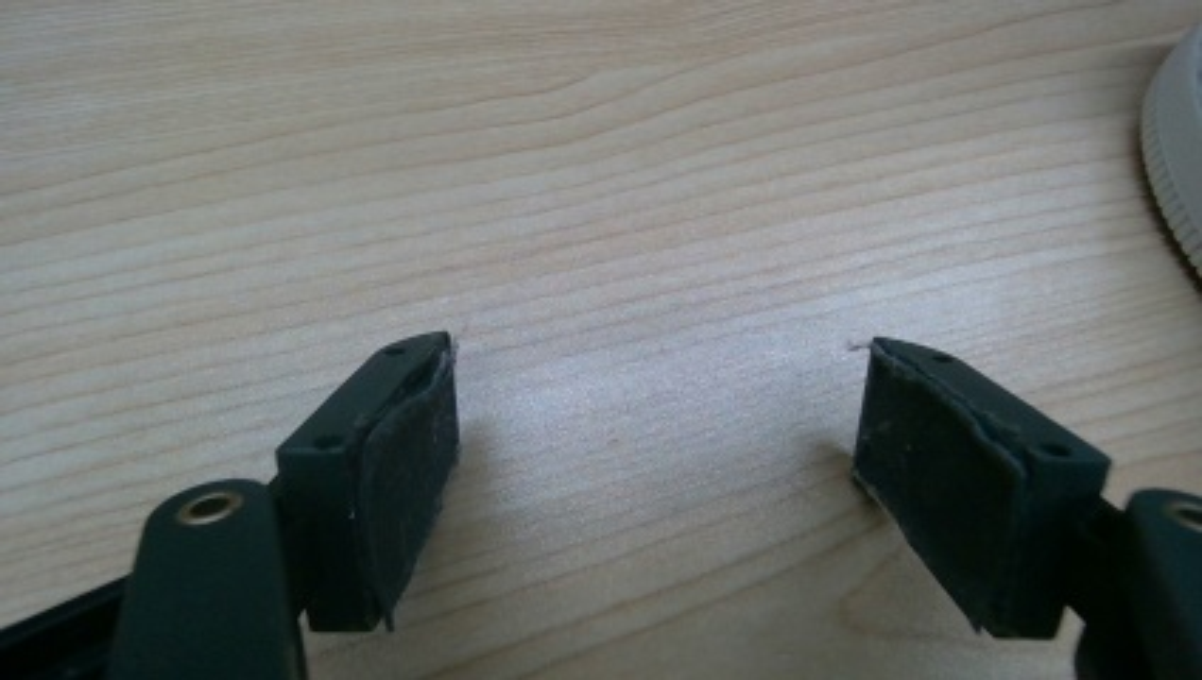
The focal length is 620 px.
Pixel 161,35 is 0.000 m above the work surface.
